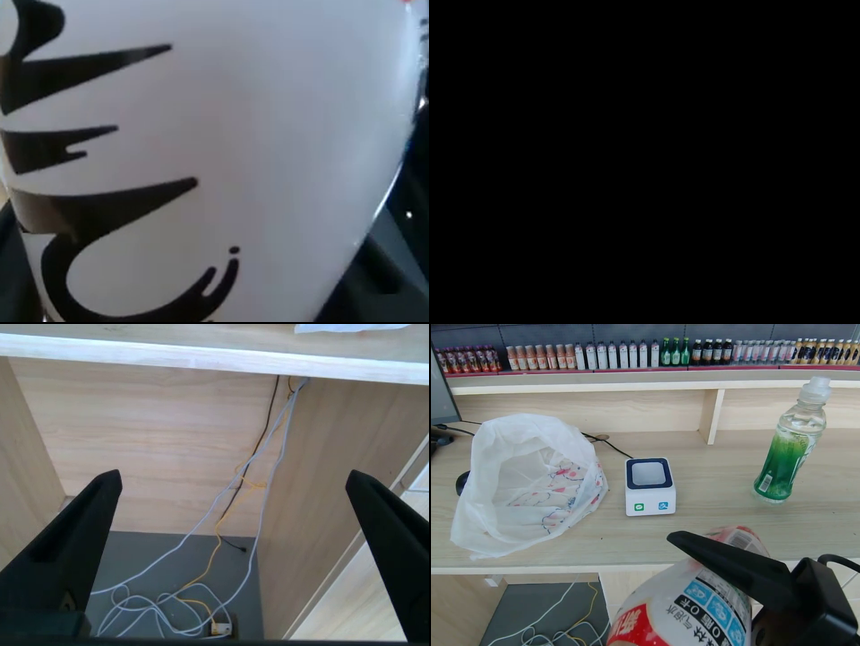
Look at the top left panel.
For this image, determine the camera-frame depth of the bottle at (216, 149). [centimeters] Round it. Approx. 6 centimeters.
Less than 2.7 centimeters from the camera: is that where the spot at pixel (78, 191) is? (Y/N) N.
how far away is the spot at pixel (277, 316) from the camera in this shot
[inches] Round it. Approx. 3 inches.
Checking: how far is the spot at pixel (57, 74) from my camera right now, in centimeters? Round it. Approx. 6 centimeters.
